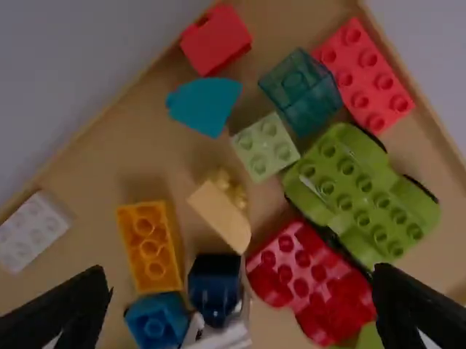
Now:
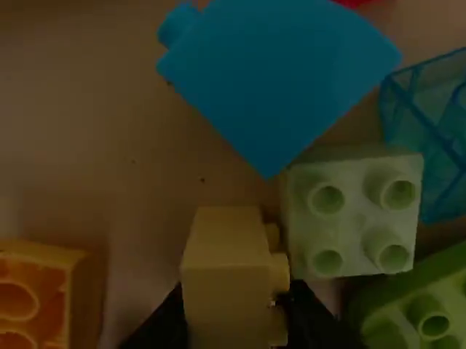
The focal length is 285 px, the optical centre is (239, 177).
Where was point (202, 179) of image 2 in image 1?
[202, 155]
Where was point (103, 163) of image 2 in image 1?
[159, 162]
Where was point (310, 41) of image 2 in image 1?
[211, 91]
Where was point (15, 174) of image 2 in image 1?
[125, 180]
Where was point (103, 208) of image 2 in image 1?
[165, 182]
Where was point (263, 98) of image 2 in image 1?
[204, 114]
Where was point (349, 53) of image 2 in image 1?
[224, 90]
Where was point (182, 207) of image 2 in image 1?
[198, 170]
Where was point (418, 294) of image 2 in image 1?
[305, 168]
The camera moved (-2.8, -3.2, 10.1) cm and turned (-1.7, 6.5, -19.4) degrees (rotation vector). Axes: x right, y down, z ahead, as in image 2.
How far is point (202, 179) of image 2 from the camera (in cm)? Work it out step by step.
Same point in image 1: (202, 155)
Lens distortion: small
Without the rotation = (202, 155) rotated by (1.7, -6.5, 19.4) degrees = (180, 129)
Parallax in y = 129 - 179 = -50 px
Pixels from centre = 129 - 177 = -48 px
Depth = (focal length * move down - pixels from centre * move ahead) / parallax = (285 * (-3.2) - (-48) * 10.1) / (-50) = (-912 - (-484.8)) / (-50) = -427.2 / (-50) = 8.5 cm
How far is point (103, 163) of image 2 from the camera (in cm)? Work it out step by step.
Same point in image 1: (159, 162)
Lens distortion: small
Without the rotation = (159, 162) rotated by (1.7, -6.5, 19.4) degrees = (135, 121)
Parallax in y = 121 - 163 = -42 px
Pixels from centre = 121 - 177 = -56 px
Depth = (focal length * move down - pixels from centre * move ahead) / parallax = (285 * (-3.2) - (-56) * 10.1) / (-42) = (-912 - (-565.6)) / (-42) = -346.4 / (-42) = 8.2 cm
